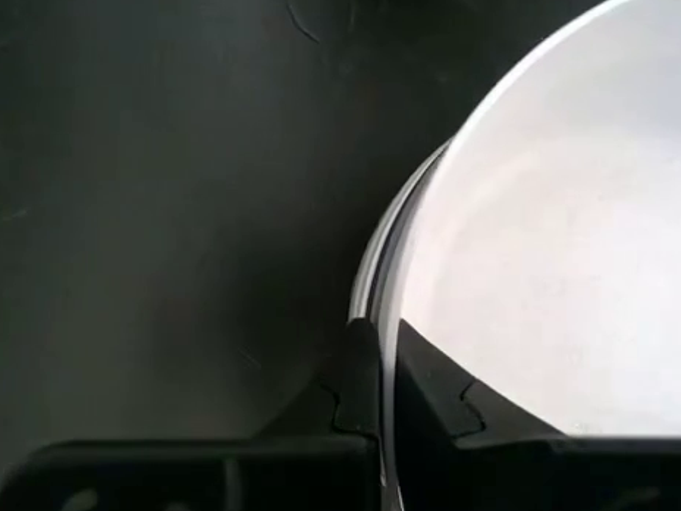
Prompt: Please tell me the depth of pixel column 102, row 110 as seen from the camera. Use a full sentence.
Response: Pixel column 102, row 110 appears at a camera distance of 0.174 meters.

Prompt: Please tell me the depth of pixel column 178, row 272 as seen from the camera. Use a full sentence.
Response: Pixel column 178, row 272 appears at a camera distance of 0.179 meters.

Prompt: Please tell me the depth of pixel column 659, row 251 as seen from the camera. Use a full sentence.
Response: Pixel column 659, row 251 appears at a camera distance of 0.134 meters.

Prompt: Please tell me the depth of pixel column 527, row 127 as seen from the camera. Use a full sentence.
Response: Pixel column 527, row 127 appears at a camera distance of 0.120 meters.

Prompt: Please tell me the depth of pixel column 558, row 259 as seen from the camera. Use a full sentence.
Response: Pixel column 558, row 259 appears at a camera distance of 0.130 meters.

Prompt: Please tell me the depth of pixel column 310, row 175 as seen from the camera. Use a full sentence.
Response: Pixel column 310, row 175 appears at a camera distance of 0.188 meters.

